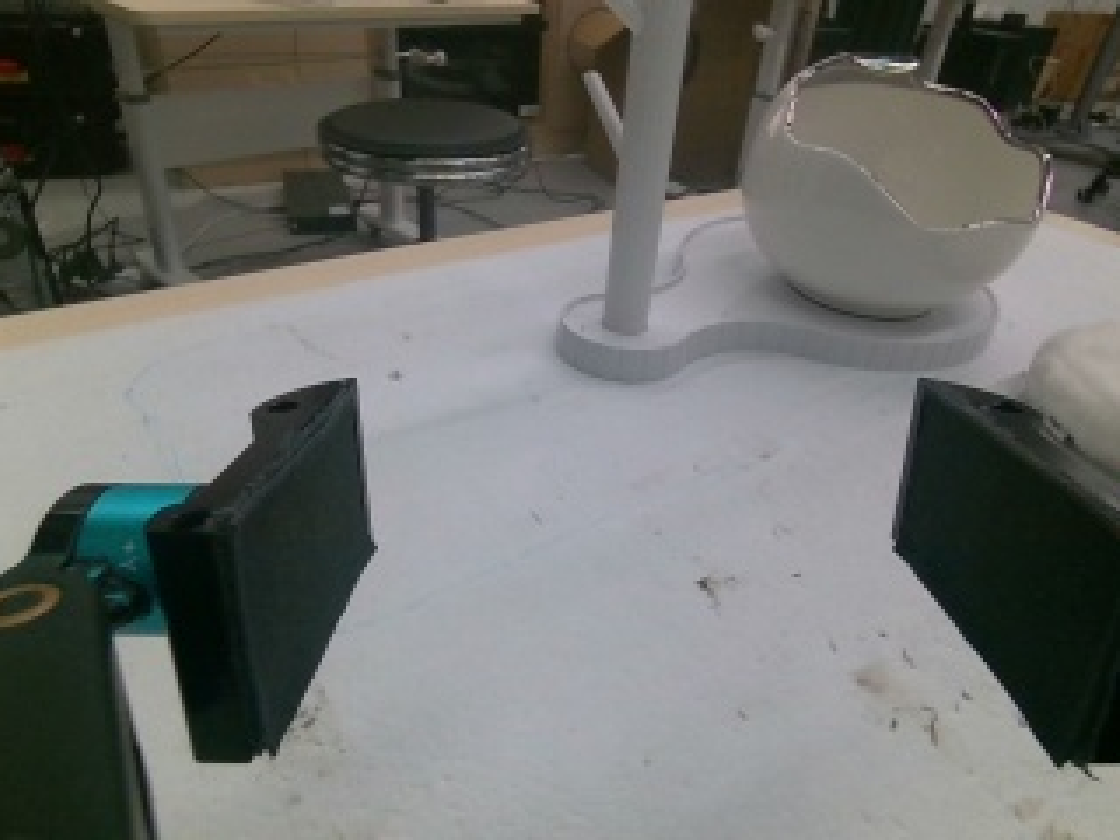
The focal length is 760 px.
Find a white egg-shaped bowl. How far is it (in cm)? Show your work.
Location: (859, 236)
Edges: (760, 130), (1013, 257)
Span in the image = √((1013 - 760)² + (257 - 130)²) = 283 px
True span ≈ 12.4 cm
Depth = focal length · true span / span in the image = 760 · 12.4 / 283 = 33.3 cm
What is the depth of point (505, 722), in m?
0.188
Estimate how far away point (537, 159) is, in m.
2.871
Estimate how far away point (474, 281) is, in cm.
39.9
